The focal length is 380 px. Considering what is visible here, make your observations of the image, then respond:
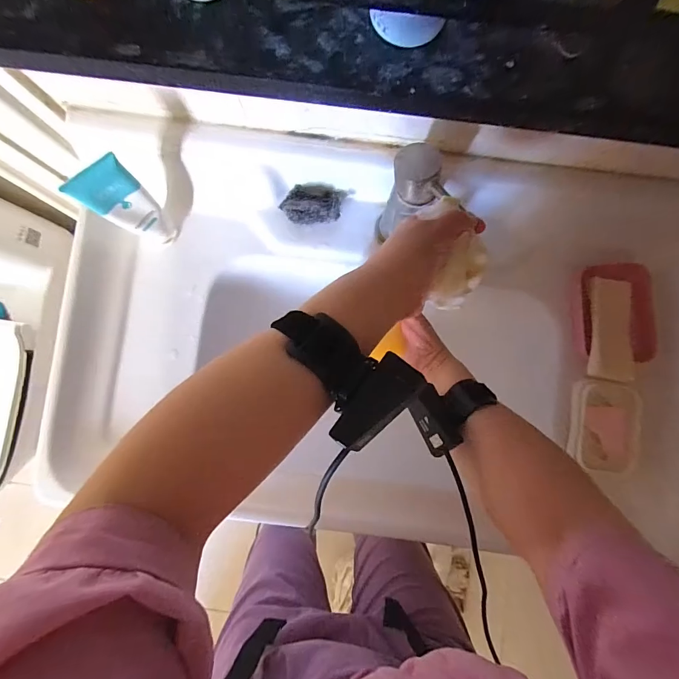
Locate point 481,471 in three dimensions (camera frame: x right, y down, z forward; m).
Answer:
(0.135, 0.125, 0.358)

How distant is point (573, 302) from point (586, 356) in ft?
0.245

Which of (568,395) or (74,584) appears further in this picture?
(568,395)

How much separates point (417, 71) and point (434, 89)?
14 millimetres

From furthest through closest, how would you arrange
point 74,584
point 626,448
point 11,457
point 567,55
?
point 11,457, point 626,448, point 567,55, point 74,584

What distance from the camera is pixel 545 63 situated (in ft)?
0.699

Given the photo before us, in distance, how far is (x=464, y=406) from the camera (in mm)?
391

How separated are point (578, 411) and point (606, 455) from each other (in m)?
0.074

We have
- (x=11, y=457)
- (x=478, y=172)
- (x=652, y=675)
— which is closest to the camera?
(x=652, y=675)

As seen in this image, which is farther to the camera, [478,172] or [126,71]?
[478,172]

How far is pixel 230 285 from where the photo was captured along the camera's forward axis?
0.532 metres

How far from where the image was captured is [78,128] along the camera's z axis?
45.7 cm

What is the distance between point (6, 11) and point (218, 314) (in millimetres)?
353

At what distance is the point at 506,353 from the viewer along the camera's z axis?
0.574m

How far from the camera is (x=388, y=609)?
1.709ft

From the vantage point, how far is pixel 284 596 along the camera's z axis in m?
0.563

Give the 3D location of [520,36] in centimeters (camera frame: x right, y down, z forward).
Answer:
(10.2, -17.0, 21.2)

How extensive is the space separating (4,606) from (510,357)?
0.579 meters

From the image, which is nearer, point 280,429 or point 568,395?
point 280,429

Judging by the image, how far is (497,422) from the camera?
373mm

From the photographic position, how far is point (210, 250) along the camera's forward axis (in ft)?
1.707

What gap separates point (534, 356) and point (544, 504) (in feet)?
0.937

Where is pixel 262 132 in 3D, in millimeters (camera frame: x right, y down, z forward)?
(-90, -244, 445)
